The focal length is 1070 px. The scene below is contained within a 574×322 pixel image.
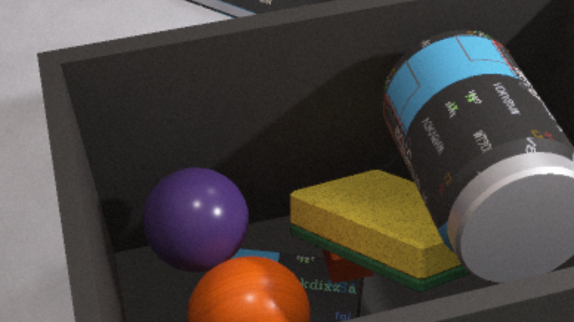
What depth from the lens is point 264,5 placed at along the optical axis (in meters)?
0.794

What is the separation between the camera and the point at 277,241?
671 mm

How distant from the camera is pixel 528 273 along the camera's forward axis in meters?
0.507

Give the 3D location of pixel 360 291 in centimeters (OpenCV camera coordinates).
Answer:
(4.3, 7.6, 61.6)

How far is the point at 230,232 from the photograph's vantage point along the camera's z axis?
56.3 cm

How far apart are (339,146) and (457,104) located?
143 mm

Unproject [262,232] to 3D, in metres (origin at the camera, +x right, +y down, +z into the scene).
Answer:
(-0.015, 0.045, 0.676)

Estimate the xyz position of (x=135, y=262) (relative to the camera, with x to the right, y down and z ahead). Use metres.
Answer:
(-0.093, 0.063, 0.665)

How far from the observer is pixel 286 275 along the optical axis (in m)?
0.559

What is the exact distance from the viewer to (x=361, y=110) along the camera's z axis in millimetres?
621

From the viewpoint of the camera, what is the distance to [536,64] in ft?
2.056

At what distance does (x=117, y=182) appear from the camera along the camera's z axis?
2.033 ft

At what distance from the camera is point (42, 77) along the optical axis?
53.5cm
